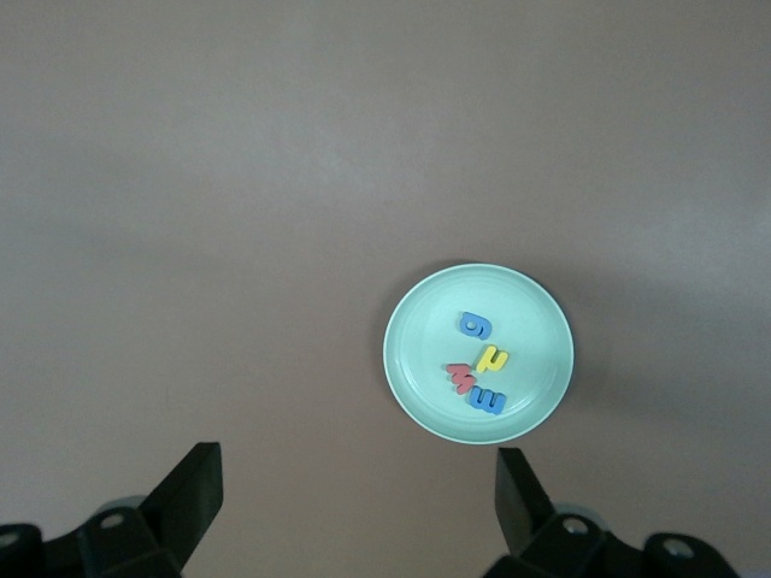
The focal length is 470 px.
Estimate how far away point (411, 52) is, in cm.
48.1
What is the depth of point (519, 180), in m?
0.487
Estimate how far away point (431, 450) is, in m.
0.547
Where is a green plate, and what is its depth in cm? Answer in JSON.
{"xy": [478, 354], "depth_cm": 51.7}
